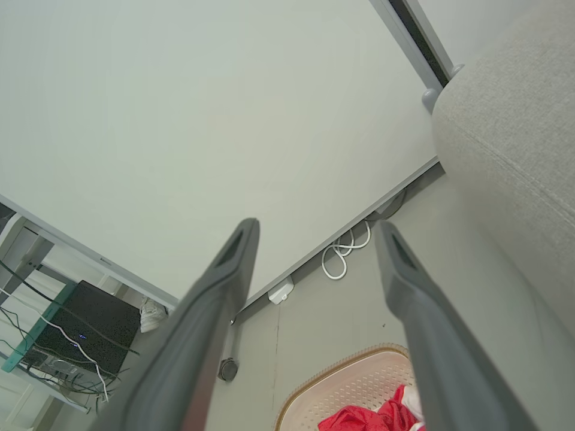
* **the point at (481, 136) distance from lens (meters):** 0.292
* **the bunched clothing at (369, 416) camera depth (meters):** 0.420
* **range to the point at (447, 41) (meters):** 0.594
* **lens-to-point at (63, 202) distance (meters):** 0.805
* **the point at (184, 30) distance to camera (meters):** 0.595
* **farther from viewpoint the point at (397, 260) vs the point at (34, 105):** point at (34, 105)
